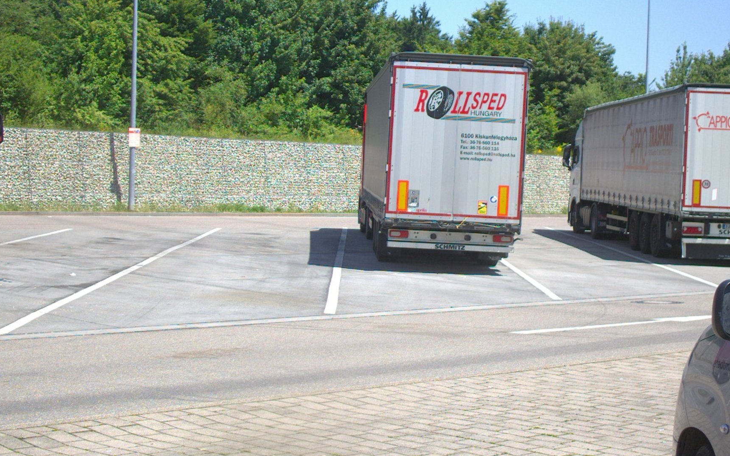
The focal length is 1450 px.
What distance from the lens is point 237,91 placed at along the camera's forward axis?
55.1 m

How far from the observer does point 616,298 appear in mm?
23251

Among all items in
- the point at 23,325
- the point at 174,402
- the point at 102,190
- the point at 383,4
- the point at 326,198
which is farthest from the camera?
the point at 383,4

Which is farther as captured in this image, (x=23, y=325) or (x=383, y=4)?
(x=383, y=4)

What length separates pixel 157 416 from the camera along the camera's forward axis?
8.86 metres

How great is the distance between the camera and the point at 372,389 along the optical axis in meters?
11.2

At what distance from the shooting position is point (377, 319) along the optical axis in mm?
18676

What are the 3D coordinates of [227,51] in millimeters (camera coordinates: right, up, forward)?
(-5345, 6798, 56266)

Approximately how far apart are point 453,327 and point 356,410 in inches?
312

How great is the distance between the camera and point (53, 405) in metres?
10.1

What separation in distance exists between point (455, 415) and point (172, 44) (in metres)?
45.6

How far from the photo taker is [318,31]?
58912 millimetres

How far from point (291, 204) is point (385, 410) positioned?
4324cm

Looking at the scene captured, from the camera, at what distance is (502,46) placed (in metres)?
65.0

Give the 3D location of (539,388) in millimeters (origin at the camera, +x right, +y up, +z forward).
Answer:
(1285, -1171, 10662)

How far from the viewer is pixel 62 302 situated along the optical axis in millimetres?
18983

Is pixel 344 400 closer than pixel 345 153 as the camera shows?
Yes

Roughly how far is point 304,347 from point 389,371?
7.16 ft

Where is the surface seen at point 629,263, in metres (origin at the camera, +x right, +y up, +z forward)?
(5.82, -0.77, 32.02)

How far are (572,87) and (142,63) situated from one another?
26084 mm

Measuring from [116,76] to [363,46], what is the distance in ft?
40.9

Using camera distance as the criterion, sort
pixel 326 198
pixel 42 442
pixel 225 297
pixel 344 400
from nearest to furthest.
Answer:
pixel 42 442, pixel 344 400, pixel 225 297, pixel 326 198

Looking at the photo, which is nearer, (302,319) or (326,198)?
(302,319)
